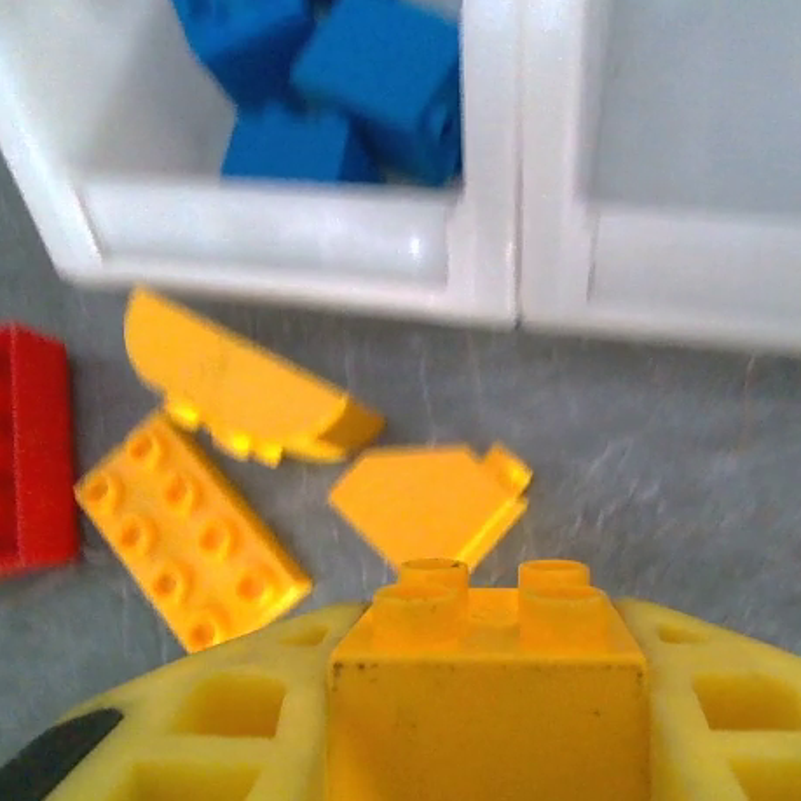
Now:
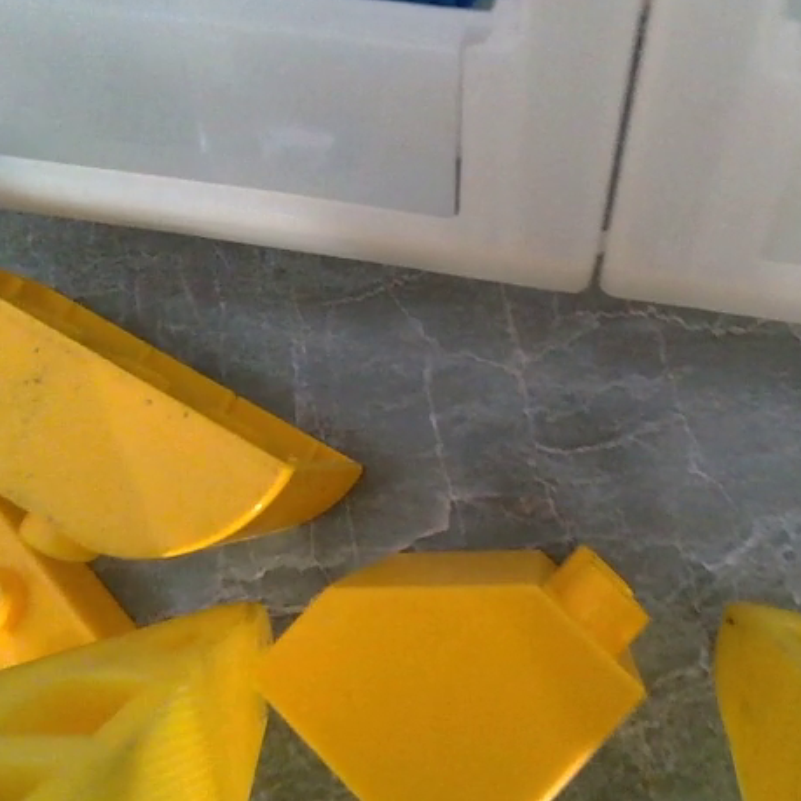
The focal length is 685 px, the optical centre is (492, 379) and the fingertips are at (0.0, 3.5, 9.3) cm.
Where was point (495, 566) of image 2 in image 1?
[446, 449]
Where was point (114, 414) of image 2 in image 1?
[261, 375]
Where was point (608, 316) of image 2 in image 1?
[524, 340]
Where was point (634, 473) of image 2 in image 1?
[538, 421]
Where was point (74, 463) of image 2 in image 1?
[242, 397]
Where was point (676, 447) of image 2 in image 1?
[562, 406]
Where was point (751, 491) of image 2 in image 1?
[605, 427]
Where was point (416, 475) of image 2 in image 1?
[415, 424]
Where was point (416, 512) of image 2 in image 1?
[415, 443]
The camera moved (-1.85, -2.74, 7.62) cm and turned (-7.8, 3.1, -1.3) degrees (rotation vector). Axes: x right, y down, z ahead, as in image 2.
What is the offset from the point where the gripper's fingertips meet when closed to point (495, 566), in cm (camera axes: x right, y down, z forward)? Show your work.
In image 1: (446, 449)
Lens distortion: small
Without the rotation = (446, 449) rotated by (7.8, -3.1, 1.3) degrees = (408, 354)
Parallax in y = 354 - 566 = -212 px
Pixels from centre = 354 - 379 = -25 px
Depth = (focal length × move down - pixels from centre × move ahead) / parallax = (685 × (-2.74) - (-25) × 7.62) / (-212) = (-1876.9 - (-190.5)) / (-212) = -1686.4 / (-212) = 8.0 cm
Right of the camera = (x - centre x) × depth / focal length = (495 - 492) × 8.0 / 685 = 0.0 cm
Down from the camera = (y - centre y) × depth / focal length = (566 - 379) × 8.0 / 685 = 2.2 cm
Offset = (right, down, depth) - fingertips = (0.0, 2.2, 8.0) - (0.0, 3.5, 9.3) = (0.0, -1.3, -1.3) cm
Between the fingers? maybe
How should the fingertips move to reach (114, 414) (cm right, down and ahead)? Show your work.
In image 1: (261, 375)
Lens distortion: small
Without the rotation = (261, 375) rotated by (7.8, -3.1, 1.3) degrees = (217, 274)
Parallax in y = 274 - 414 = -140 px
Pixels from centre = 274 - 379 = -105 px
Depth = (focal length × move down - pixels from centre × move ahead) / parallax = (685 × (-2.74) - (-105) × 7.62) / (-140) = (-1876.9 - (-800.1)) / (-140) = -1076.8 / (-140) = 7.7 cm
Right of the camera = (x - centre x) × depth / focal length = (114 - 492) × 7.7 / 685 = -4.2 cm
Down from the camera = (y - centre y) × depth / focal length = (414 - 379) × 7.7 / 685 = 0.4 cm
Offset = (right, down, depth) - fingertips = (-4.2, 0.4, 7.7) - (0.0, 3.5, 9.3) = (-4.2, -3.1, -1.6) cm
Between the fingers? no
